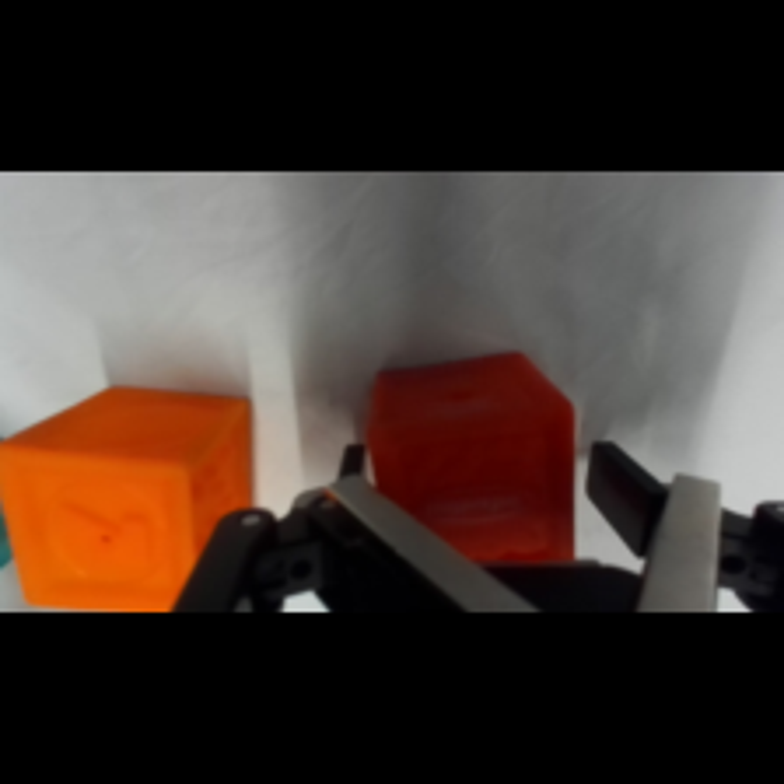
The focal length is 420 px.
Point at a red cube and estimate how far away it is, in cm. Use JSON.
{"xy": [481, 453], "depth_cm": 11.2}
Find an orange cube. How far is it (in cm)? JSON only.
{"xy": [110, 502], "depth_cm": 12.1}
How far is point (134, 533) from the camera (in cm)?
12.4
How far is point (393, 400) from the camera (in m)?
0.13
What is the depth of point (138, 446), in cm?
12.3
